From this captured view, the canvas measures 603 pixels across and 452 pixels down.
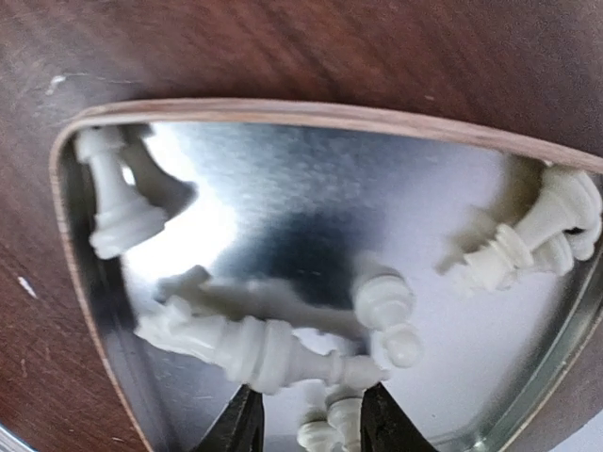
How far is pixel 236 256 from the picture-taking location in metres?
0.076

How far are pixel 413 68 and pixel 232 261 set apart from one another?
0.062 m

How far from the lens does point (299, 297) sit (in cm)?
8.2

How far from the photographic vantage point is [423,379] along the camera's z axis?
10.2 centimetres

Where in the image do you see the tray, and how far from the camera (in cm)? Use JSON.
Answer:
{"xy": [284, 112], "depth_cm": 5.4}

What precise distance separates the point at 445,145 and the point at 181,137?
0.194 ft

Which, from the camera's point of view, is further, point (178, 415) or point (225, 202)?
point (178, 415)

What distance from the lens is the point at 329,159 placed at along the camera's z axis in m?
0.068

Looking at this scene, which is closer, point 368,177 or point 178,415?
point 368,177

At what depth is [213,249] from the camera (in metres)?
0.075

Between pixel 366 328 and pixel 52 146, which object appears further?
pixel 366 328

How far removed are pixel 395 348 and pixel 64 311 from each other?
0.101m

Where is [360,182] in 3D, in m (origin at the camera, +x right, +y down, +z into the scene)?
(0.012, -0.009, 0.071)

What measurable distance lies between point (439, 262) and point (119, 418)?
0.472ft

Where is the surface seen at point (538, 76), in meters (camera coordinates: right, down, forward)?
(0.061, -0.039, 0.063)

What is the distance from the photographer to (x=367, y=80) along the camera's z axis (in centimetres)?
6.3

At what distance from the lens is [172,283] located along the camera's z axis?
0.079 metres

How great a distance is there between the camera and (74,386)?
0.098 meters
